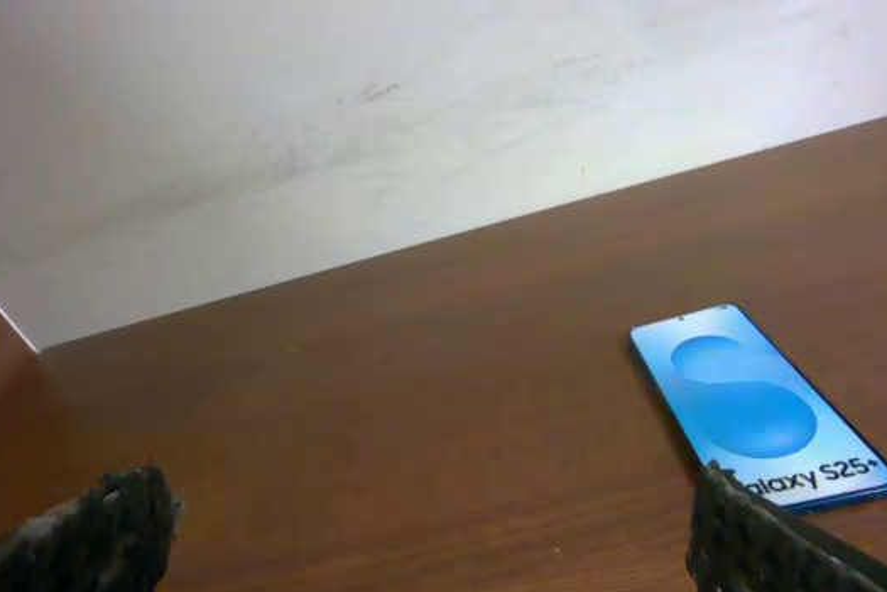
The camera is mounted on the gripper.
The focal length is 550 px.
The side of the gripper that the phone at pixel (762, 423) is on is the right.
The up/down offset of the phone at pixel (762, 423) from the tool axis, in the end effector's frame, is 10.9 cm down.
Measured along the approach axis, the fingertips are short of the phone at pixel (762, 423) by 15.9 cm.
